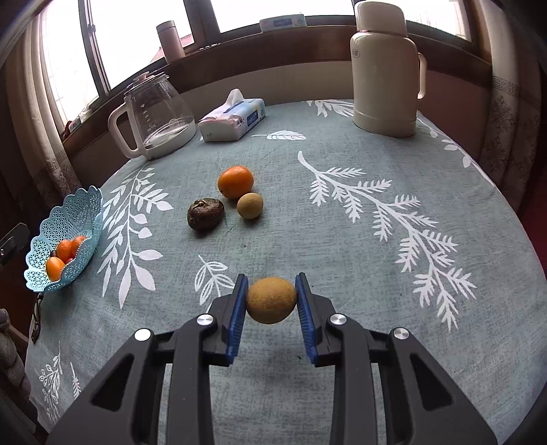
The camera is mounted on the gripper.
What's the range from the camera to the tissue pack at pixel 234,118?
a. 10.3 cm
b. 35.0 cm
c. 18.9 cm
b. 35.0 cm
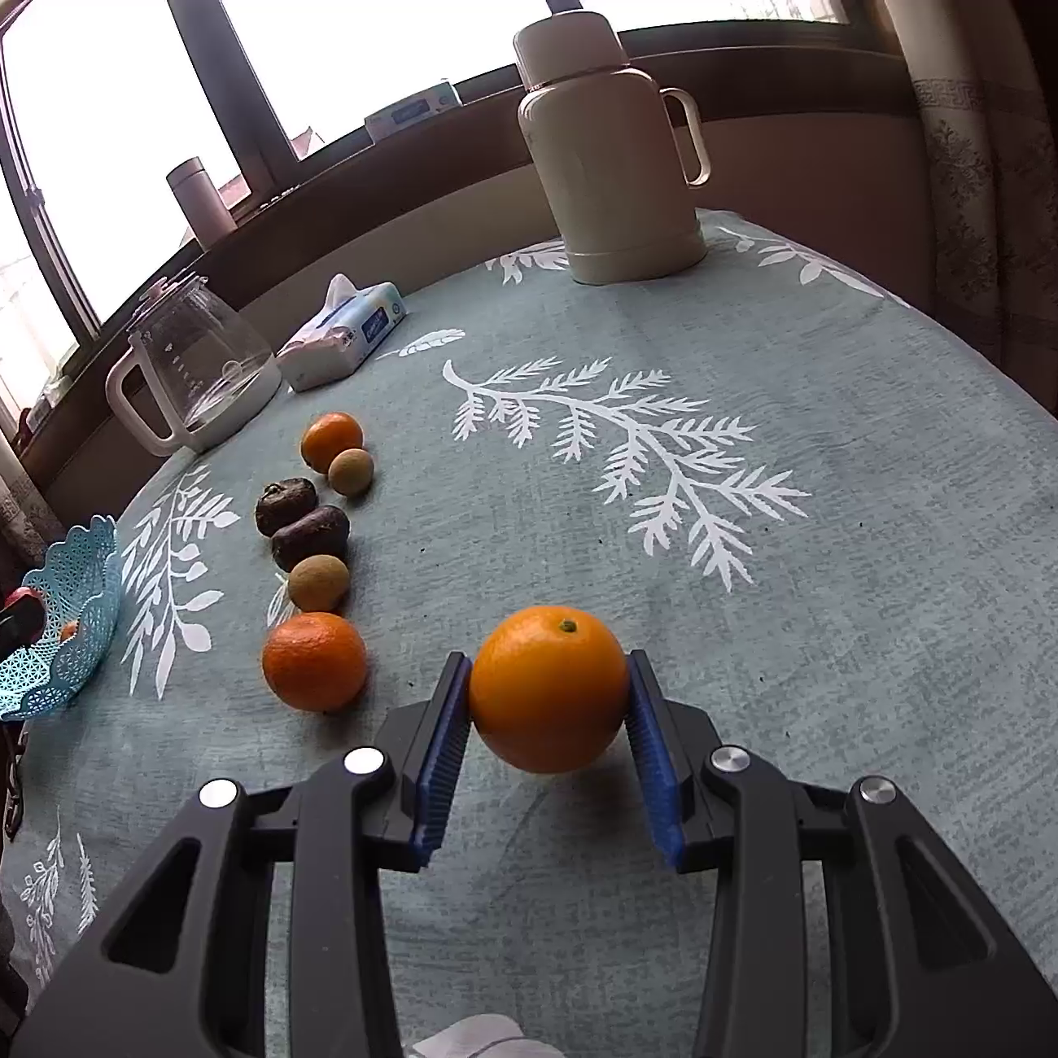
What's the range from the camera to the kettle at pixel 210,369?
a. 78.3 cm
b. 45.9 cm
b. 45.9 cm
